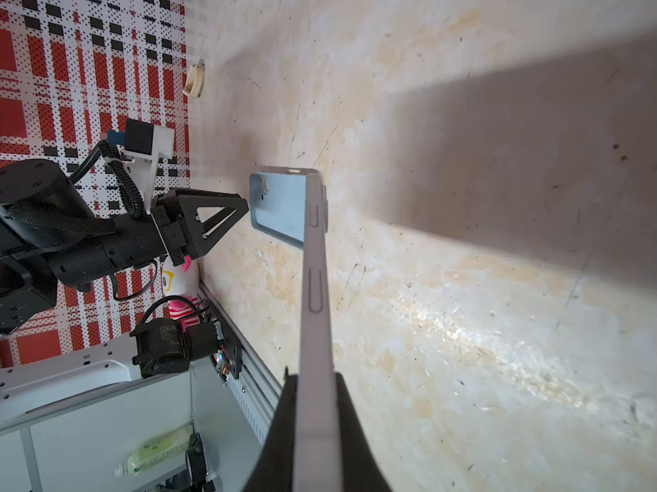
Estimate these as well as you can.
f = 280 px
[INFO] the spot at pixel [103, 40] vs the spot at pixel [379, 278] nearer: the spot at pixel [379, 278]
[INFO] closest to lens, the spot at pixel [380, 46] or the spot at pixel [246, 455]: the spot at pixel [380, 46]
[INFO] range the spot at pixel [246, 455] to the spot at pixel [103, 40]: 34 inches
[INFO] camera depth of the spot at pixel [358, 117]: 9 inches
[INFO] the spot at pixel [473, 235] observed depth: 6 inches
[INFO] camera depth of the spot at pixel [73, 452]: 29 inches
